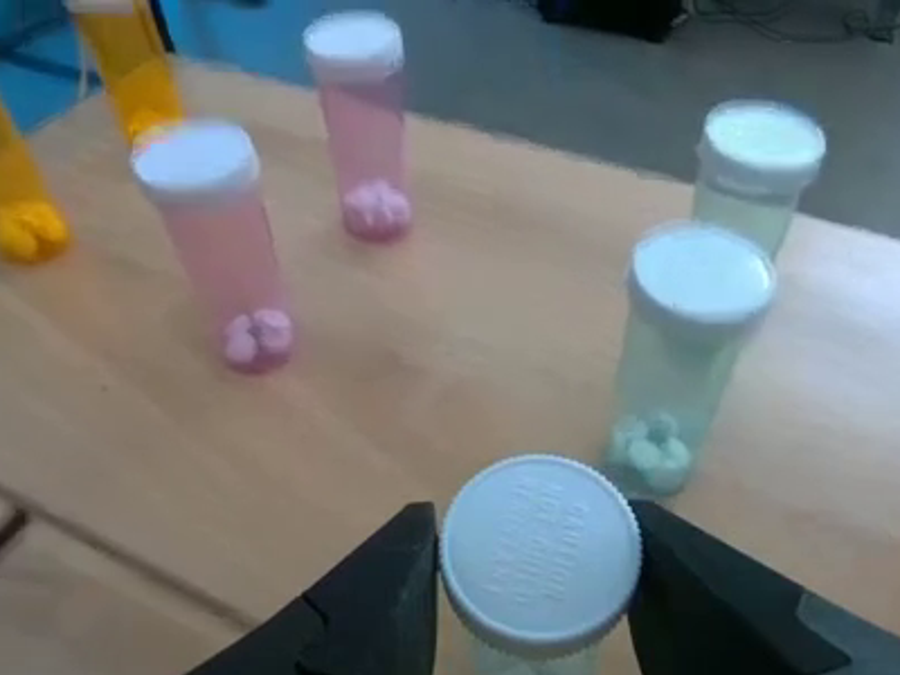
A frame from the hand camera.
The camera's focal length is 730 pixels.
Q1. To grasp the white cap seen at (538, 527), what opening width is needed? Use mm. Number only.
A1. 25

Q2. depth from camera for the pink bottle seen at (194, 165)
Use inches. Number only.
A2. 6.2

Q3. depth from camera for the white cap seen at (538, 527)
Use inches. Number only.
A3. 3.7

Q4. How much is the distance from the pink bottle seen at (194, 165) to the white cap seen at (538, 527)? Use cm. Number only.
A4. 11.5

